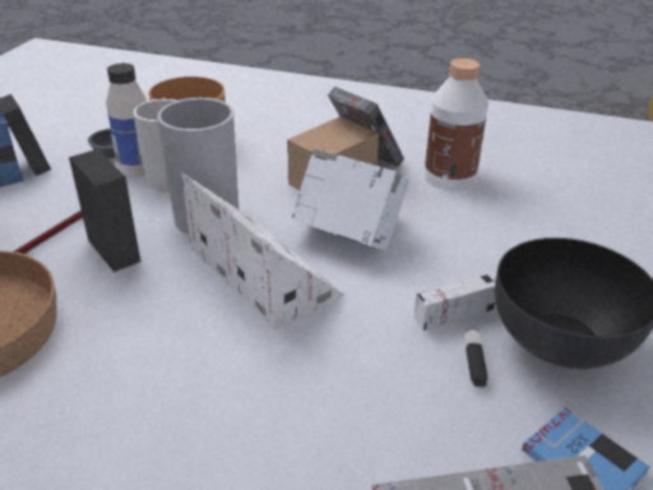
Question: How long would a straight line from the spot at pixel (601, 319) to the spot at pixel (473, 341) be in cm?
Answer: About 11.8 cm

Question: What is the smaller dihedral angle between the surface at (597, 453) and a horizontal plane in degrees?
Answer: About 0 deg

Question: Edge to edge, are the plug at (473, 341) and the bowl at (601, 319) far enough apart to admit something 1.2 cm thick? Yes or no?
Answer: Yes

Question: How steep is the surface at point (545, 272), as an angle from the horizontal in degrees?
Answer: About 65 deg

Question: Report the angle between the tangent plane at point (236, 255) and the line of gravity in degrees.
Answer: About 0 deg

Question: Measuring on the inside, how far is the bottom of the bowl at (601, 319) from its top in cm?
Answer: About 6.1 cm

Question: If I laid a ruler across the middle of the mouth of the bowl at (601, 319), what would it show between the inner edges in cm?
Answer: About 12.4 cm

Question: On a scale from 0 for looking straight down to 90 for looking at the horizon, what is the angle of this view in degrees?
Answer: About 54 deg

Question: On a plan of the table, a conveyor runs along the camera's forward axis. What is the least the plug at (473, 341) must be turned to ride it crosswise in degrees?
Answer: About 87 deg

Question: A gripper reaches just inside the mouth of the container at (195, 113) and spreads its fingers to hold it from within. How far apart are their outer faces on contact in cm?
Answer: About 6.7 cm

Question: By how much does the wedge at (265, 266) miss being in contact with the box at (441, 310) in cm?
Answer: About 6.8 cm

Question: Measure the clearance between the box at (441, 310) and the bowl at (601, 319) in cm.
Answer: About 0.8 cm

